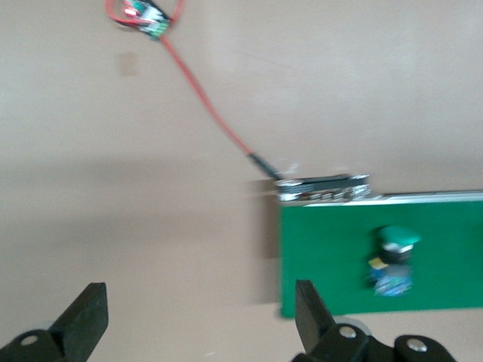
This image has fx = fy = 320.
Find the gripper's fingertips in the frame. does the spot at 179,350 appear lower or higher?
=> Lower
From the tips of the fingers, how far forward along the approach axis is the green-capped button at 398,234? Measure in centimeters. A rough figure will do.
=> 22
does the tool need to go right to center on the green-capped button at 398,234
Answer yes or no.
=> Yes
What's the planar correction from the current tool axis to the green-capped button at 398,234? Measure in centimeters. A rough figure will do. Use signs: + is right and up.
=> 23, -4
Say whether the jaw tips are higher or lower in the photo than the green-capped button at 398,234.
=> Lower
